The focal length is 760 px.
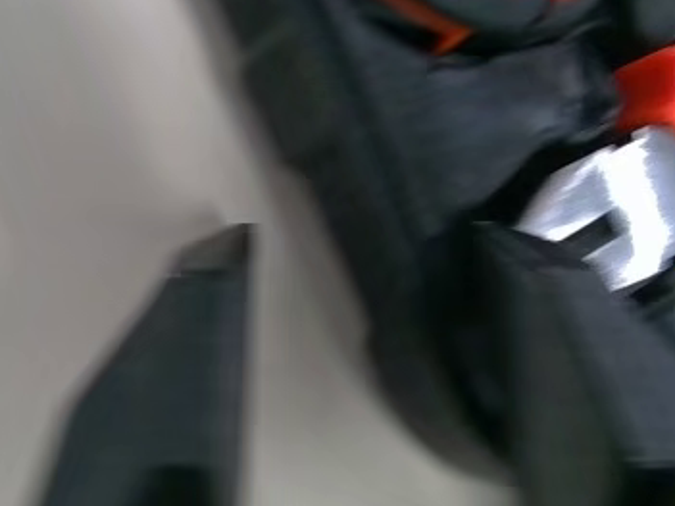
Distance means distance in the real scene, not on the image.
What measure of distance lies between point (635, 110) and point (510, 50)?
0.91 inches

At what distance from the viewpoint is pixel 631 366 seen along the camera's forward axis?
70 mm

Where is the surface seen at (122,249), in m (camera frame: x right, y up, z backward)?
(-0.029, 0.001, -0.103)

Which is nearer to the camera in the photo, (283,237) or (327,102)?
(327,102)

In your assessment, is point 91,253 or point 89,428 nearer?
point 89,428

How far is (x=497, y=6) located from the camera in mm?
106

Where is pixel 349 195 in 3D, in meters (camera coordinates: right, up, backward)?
(0.001, 0.007, -0.098)

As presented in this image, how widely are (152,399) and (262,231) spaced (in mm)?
49

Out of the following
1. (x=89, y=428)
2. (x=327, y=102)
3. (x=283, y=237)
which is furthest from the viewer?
(x=283, y=237)

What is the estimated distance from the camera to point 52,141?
0.334 feet

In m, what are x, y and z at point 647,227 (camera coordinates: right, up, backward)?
(0.045, 0.004, -0.111)

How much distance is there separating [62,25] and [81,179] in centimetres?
2.3

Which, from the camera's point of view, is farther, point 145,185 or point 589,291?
point 145,185

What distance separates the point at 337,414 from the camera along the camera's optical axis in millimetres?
112

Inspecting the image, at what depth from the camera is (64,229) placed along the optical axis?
0.328 feet

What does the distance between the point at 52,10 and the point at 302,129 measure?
0.040 meters

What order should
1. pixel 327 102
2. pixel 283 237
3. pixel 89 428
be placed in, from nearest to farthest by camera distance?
pixel 89 428 < pixel 327 102 < pixel 283 237

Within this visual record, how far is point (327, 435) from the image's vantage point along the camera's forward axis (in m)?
0.111

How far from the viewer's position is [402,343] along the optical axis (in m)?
0.112

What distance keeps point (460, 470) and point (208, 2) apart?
0.269 ft

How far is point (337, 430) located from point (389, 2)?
6.1cm

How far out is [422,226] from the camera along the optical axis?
0.316ft

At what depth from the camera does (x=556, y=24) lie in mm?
112
